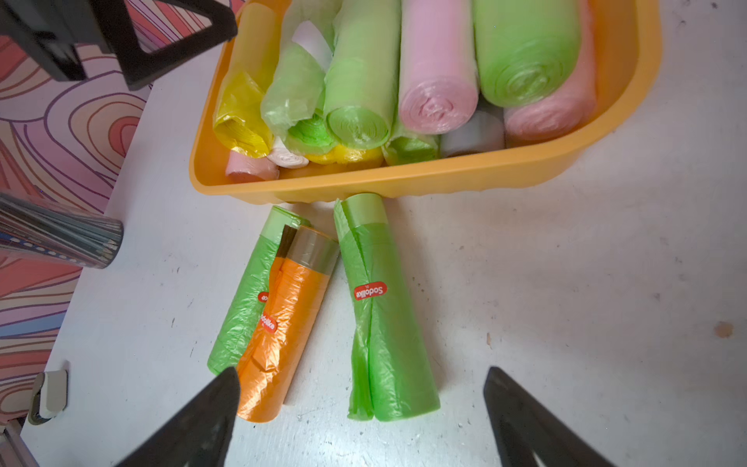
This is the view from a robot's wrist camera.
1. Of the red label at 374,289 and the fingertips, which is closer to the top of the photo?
The red label at 374,289
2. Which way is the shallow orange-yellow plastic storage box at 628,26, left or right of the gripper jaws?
right
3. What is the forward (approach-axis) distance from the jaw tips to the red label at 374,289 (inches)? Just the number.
3.4
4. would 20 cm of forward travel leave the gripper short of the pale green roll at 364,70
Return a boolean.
False
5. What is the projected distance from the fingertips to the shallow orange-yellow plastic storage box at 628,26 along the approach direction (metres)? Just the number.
0.099
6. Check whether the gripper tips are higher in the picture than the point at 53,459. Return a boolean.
True
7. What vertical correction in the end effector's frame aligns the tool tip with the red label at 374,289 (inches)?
down: 1.1
